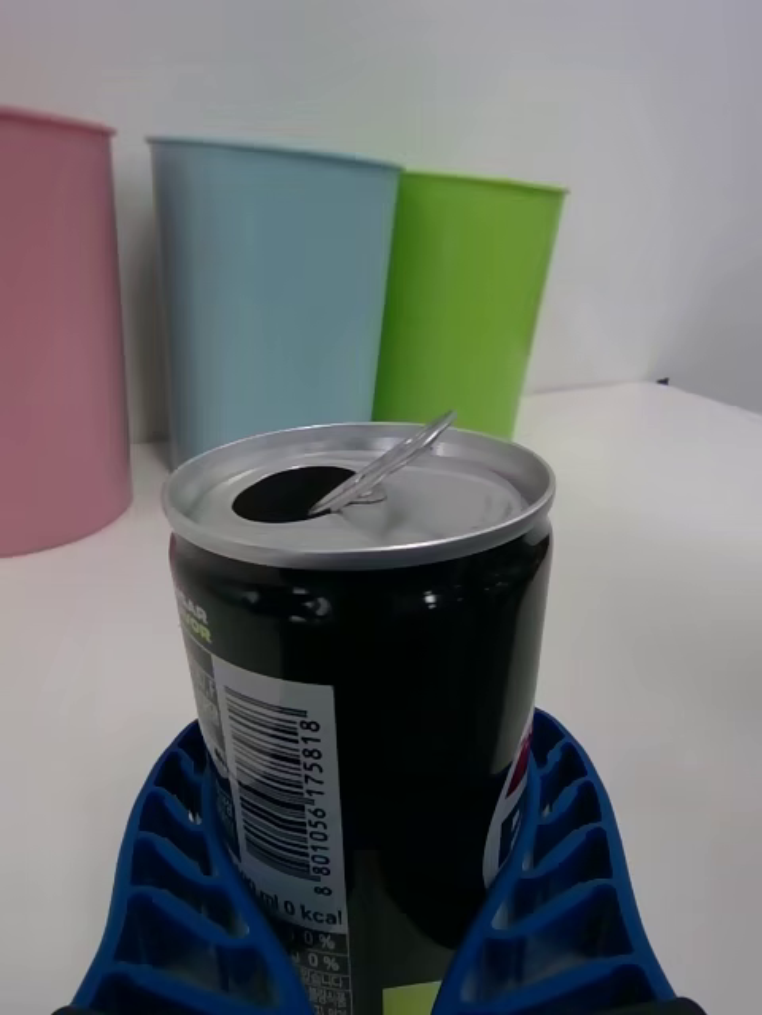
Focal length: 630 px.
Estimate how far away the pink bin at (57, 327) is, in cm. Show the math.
Physical size ≈ 22.1 cm
Opposite edges: (65, 119), (65, 543)
Size in the image = 543 - 119 = 424 px
Distance from the camera = focal length × physical size / size in the image = 630 × 22.1 / 424 = 32.8 cm
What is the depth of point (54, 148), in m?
0.29
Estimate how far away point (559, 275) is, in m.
0.70
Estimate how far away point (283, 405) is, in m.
0.40
